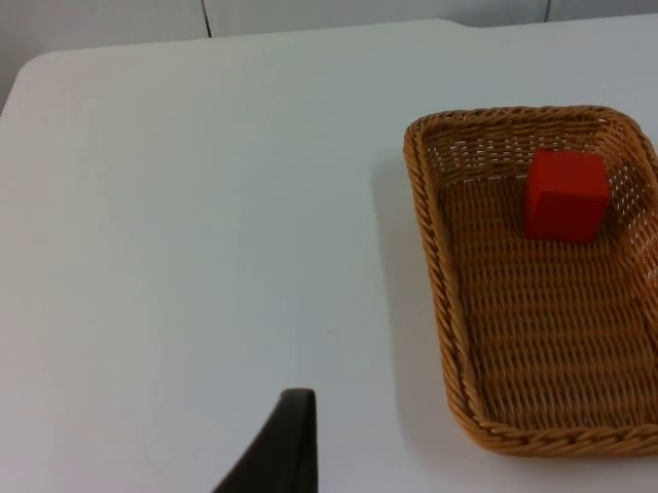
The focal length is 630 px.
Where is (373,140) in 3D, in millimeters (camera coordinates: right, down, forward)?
(39, -114, 608)

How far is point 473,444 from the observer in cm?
40.6

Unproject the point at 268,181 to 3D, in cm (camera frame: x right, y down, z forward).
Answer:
(-5.9, -7.0, 57.5)

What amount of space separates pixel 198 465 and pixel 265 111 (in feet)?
1.22

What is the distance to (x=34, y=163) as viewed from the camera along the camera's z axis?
601 mm

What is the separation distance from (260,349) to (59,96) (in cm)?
39.8

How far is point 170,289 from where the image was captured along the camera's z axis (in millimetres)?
497

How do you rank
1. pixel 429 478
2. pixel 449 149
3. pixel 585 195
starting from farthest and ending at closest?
1. pixel 449 149
2. pixel 585 195
3. pixel 429 478

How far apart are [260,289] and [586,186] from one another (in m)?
0.25

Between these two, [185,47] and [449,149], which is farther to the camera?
[185,47]

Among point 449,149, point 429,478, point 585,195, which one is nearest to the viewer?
point 429,478

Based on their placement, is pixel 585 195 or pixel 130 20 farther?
pixel 130 20

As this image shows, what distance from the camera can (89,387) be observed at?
1.452ft

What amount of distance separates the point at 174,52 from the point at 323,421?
0.49m

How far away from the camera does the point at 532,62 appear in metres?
0.68

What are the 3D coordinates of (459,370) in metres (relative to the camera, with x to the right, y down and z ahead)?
(0.074, 0.066, 0.369)

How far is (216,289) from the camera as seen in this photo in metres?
0.50

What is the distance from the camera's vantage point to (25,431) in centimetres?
42.2

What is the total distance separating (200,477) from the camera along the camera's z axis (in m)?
0.40

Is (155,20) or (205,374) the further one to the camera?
(155,20)

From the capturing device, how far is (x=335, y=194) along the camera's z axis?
22.09 inches

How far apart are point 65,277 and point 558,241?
391mm

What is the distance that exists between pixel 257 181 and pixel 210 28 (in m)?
0.26
